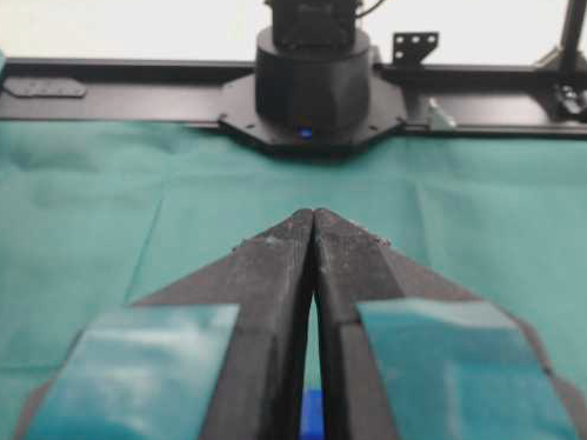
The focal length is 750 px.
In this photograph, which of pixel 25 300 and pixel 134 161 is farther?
pixel 134 161

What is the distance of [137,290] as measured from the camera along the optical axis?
0.362 feet

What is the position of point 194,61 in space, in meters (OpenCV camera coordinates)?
(-0.123, -0.198, 0.933)

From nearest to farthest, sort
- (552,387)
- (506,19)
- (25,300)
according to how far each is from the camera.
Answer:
(552,387), (25,300), (506,19)

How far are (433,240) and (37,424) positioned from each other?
22.18 inches

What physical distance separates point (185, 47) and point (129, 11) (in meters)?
0.477

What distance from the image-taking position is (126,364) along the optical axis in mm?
90

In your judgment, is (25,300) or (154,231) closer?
(25,300)

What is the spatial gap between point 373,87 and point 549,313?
2.496 feet

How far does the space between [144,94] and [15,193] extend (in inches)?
9.50

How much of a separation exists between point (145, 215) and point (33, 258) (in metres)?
0.103

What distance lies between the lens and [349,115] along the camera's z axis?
0.767 metres

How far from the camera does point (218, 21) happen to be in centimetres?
297.3

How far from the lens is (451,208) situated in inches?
26.68

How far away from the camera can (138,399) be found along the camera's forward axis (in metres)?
0.092

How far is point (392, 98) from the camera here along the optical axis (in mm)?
824

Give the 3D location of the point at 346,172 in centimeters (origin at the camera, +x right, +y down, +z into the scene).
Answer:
(5.1, -4.6, 72.7)

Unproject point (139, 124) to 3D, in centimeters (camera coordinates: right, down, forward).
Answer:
(-16.3, -10.1, 79.0)

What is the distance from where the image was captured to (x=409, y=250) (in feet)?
0.444

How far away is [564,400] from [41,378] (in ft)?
0.204

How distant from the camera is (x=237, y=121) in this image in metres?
0.772

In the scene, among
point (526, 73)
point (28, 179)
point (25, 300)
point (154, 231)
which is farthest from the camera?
point (526, 73)

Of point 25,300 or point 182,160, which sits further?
point 182,160
